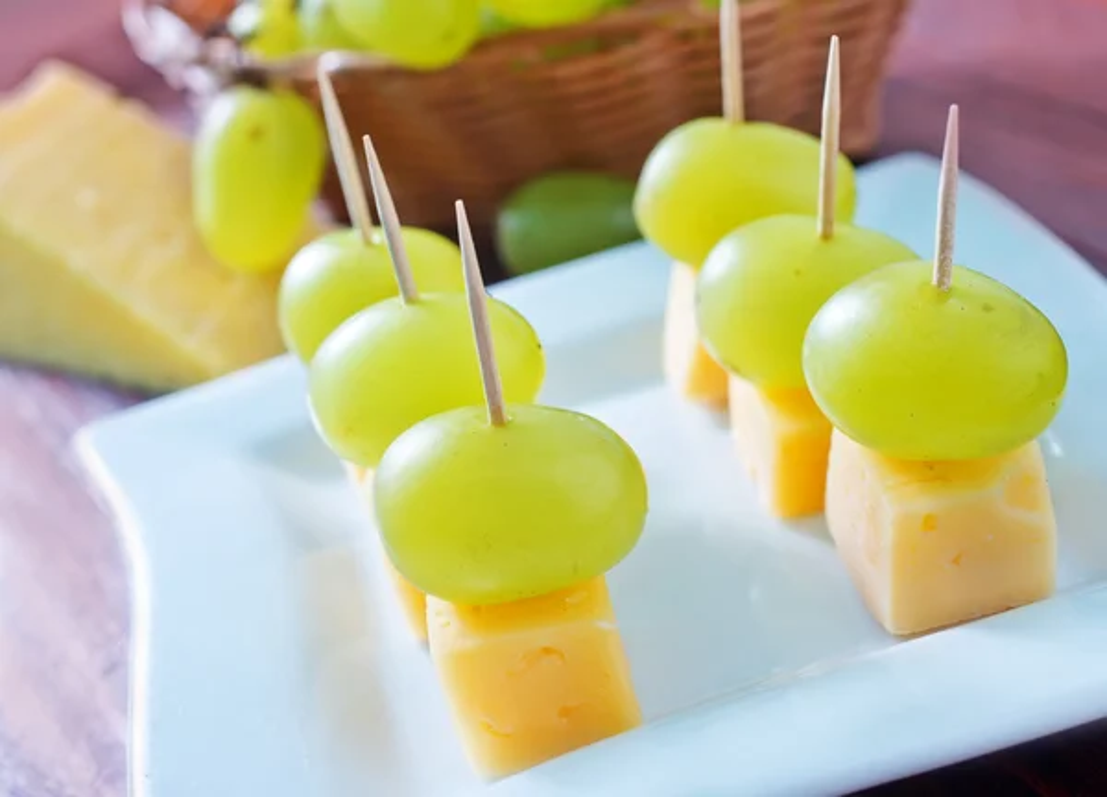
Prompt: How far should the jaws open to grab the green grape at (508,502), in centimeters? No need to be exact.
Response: 2cm.

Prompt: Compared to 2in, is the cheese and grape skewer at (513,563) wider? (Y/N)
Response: N.

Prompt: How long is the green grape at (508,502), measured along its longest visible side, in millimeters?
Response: 26mm.

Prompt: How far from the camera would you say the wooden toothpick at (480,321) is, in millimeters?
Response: 179mm.

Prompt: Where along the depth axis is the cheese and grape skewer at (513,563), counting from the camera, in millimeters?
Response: 178mm.

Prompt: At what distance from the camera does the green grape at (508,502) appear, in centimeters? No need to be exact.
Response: 18cm.

